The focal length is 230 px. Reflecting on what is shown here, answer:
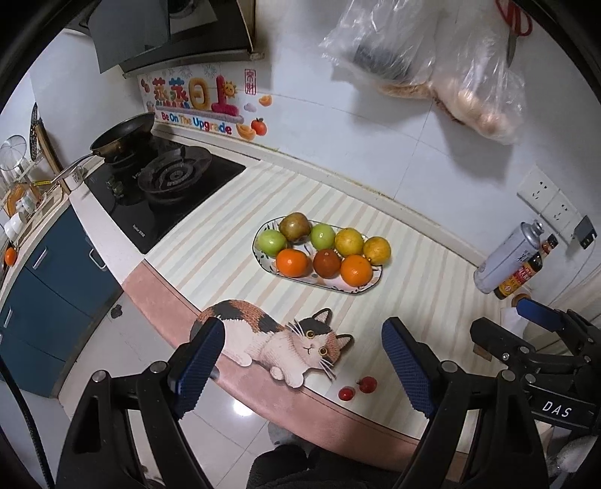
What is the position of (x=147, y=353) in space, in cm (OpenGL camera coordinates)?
(-88.1, -55.4, -100.9)

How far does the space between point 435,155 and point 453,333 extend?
40.1 centimetres

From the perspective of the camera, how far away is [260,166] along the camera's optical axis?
68.1 cm

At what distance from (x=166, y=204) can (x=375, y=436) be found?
29.45 inches

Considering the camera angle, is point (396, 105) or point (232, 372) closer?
point (232, 372)

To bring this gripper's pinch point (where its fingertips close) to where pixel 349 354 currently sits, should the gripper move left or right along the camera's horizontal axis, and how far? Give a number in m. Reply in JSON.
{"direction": "right", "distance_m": 0.087}

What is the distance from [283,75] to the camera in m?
0.451

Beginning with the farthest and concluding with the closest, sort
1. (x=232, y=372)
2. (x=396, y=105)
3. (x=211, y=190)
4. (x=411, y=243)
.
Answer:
(x=211, y=190), (x=411, y=243), (x=396, y=105), (x=232, y=372)

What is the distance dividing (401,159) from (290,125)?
311 mm

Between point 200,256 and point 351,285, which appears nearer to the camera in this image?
point 351,285

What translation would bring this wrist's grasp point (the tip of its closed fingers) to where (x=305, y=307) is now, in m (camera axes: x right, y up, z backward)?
(0.006, -0.066, -0.310)

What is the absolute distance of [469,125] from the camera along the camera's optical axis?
0.267m

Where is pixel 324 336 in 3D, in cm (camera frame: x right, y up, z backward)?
(4.1, -14.9, -41.0)

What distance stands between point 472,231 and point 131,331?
5.488ft

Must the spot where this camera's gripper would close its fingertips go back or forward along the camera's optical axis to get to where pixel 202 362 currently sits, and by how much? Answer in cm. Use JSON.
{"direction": "back", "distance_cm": 4.5}

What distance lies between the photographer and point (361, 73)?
326 millimetres

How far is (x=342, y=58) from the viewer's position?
0.270 m

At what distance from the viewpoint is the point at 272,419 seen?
31.8cm

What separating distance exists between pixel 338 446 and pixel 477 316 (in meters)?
0.445

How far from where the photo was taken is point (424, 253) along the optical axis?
538mm

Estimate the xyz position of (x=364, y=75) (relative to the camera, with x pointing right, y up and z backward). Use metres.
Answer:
(0.118, 0.344, -0.329)

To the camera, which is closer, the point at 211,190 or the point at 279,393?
the point at 279,393

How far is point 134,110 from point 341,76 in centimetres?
108.2

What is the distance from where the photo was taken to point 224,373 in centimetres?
35.4

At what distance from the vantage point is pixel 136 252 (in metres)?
0.474

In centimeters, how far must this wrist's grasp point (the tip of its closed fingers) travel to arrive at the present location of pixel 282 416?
30.5

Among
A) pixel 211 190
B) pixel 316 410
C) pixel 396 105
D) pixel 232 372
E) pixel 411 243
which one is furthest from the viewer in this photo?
pixel 211 190
